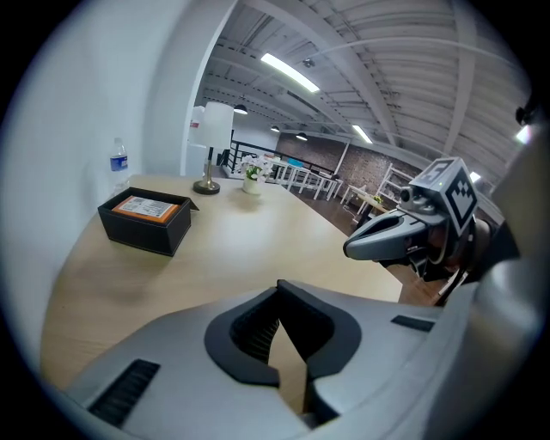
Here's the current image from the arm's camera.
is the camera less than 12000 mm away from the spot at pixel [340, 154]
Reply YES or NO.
YES
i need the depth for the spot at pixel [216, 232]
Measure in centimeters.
35.8 cm
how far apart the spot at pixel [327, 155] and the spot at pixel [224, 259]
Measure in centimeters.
699.4 cm
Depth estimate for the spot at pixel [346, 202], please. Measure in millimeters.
5064 mm
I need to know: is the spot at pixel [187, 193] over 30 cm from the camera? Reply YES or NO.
YES
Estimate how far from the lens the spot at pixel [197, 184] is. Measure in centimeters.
54.7 cm
